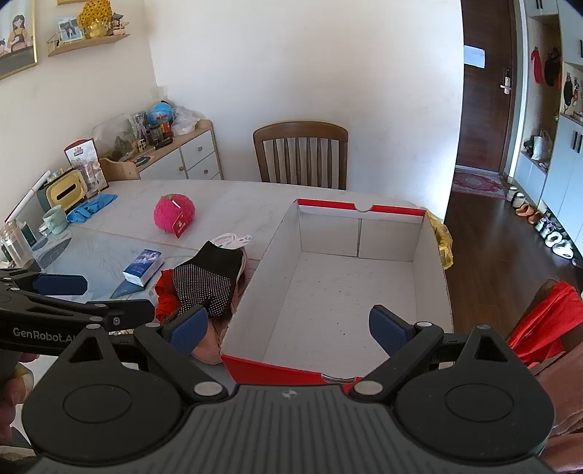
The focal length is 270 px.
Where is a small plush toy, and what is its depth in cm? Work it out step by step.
Pixel: (175, 209)
Edges: (163, 230), (185, 195)
Size in pixels = √((185 - 163)² + (230 - 195)²) = 41 px
Physical size ≈ 9.0 cm
Depth = focal length × physical size / size in pixels = 270 × 9.0 / 41 = 59.3 cm
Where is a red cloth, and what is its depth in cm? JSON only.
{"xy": [168, 303], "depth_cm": 35.8}
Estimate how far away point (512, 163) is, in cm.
202.3
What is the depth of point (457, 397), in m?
0.046
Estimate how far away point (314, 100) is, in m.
1.140
